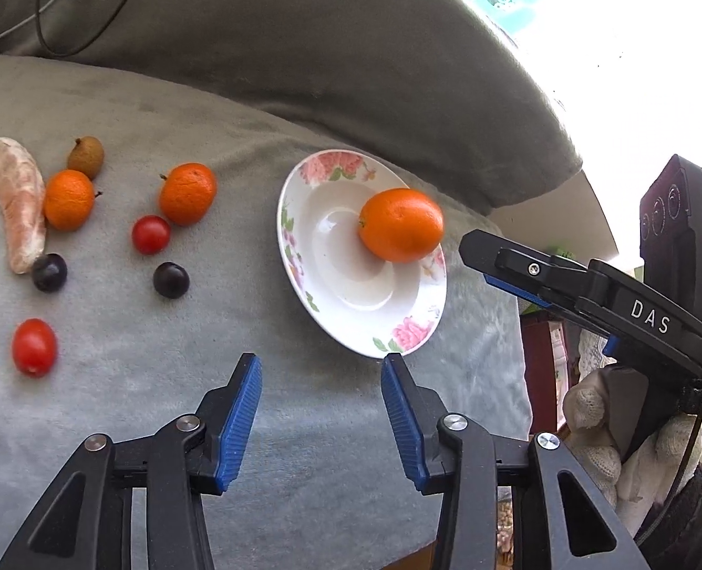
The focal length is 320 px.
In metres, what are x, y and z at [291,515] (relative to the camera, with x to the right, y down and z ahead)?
(-0.037, 0.161, 0.181)

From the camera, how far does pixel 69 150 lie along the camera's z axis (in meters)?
0.14

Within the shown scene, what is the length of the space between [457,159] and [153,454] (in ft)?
1.37

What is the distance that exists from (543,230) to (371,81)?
54.5 centimetres

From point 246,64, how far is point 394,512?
0.42 metres

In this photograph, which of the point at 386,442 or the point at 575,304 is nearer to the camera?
the point at 575,304

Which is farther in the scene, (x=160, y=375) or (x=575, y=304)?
(x=160, y=375)

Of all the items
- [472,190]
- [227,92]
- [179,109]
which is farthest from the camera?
[472,190]

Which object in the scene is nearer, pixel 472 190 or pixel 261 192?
pixel 261 192

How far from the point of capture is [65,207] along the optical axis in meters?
0.12

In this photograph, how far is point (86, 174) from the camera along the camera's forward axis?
146 millimetres

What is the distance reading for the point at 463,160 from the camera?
0.38 meters

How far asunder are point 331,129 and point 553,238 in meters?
0.60

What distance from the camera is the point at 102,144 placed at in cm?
16.3

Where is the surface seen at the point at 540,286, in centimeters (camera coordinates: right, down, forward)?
(8.0, 0.1, 12.0)

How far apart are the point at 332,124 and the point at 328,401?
0.27m

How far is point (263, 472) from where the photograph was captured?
180 millimetres

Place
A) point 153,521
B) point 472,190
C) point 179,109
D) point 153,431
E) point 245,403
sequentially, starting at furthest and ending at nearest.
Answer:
point 472,190, point 179,109, point 153,431, point 245,403, point 153,521

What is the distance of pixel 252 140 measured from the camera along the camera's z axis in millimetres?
240

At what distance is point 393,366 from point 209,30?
0.28 m

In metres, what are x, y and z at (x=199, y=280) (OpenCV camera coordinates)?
(-0.097, -0.003, 0.193)

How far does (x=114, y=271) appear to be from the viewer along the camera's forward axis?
158mm

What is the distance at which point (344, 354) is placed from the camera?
0.25 m
